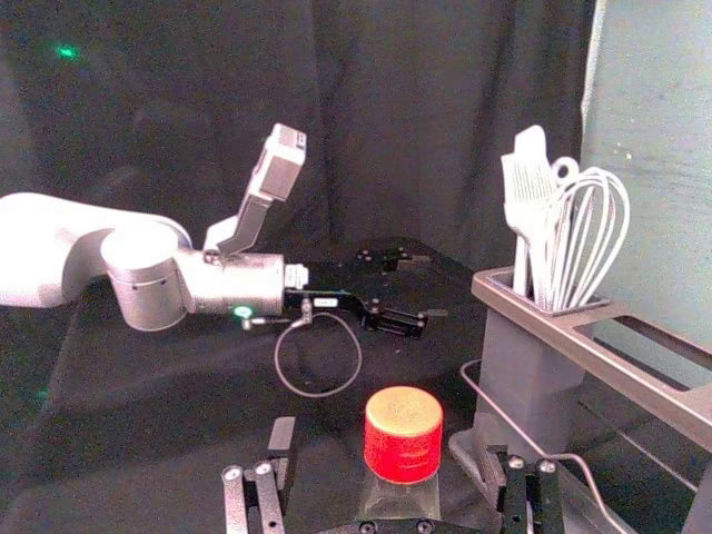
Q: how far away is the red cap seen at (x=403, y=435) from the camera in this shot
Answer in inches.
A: Around 5.7 inches
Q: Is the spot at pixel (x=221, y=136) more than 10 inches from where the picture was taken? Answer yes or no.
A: Yes
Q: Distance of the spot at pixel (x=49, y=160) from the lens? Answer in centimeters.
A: Around 68.0 centimeters
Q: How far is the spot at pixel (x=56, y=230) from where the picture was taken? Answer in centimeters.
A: Around 35.3 centimeters
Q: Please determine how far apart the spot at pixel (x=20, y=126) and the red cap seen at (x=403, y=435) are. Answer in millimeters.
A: Around 775 millimeters
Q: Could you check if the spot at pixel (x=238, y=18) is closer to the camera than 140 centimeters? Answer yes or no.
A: Yes
